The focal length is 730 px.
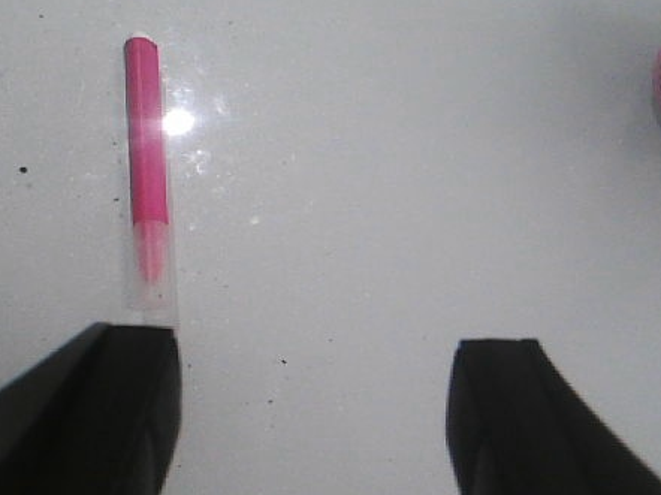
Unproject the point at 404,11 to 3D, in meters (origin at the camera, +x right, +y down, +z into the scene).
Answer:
(0.038, -0.121, 0.372)

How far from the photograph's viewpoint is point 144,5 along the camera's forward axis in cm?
36.2

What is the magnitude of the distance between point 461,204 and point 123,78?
0.170m

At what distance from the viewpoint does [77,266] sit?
1.021 ft

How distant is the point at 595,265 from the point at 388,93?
0.124 meters

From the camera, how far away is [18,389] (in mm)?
93

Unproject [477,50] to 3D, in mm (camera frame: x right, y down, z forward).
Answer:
(74, -99, 366)

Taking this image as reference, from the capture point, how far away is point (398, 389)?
0.991ft

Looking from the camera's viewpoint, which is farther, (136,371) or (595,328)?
(595,328)

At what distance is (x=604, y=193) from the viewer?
1.119 feet

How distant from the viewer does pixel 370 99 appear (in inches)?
13.82

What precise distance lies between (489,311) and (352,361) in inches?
2.50

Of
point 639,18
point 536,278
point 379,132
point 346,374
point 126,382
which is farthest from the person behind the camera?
point 639,18

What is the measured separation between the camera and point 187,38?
35.7 cm

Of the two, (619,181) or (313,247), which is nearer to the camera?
(313,247)

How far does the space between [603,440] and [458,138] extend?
0.268 meters

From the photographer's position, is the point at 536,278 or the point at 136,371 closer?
the point at 136,371

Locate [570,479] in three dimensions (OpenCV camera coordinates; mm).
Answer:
(27, 26, 84)

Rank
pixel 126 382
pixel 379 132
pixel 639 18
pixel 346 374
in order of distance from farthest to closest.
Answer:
pixel 639 18 > pixel 379 132 > pixel 346 374 > pixel 126 382

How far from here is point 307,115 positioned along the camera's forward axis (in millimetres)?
345

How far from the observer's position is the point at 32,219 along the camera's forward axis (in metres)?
0.317

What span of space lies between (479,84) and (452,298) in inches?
4.40

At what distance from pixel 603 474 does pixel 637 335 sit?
25.4 centimetres
